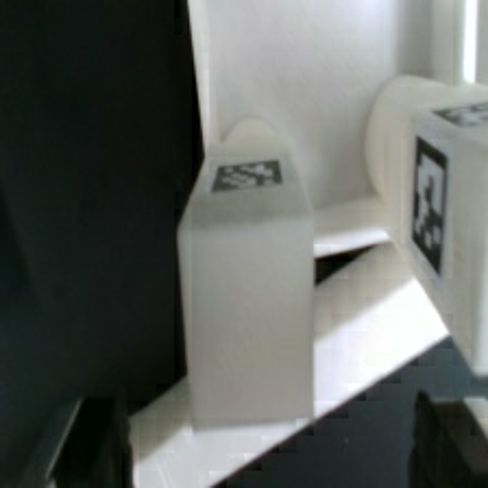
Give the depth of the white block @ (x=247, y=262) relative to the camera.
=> 0.077 meters
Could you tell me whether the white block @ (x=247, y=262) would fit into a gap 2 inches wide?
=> yes
